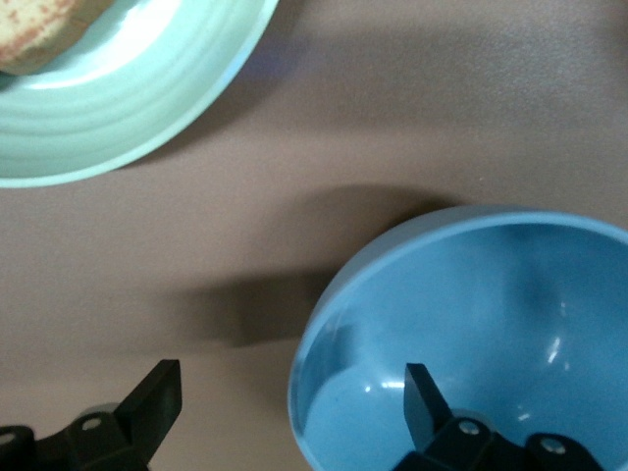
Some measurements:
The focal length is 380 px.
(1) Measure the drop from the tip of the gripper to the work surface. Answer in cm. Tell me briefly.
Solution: The drop is 2.4 centimetres.
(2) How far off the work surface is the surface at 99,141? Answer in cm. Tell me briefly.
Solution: It's 1.9 centimetres up.
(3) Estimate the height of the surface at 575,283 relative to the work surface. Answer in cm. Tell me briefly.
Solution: Its height is 2.6 centimetres.
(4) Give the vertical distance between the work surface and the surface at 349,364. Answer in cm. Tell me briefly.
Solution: Its height is 1.5 centimetres.
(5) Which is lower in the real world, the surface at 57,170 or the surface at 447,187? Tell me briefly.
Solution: It's the surface at 447,187.
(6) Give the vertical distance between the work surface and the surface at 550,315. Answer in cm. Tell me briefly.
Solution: It's 2.1 centimetres up.
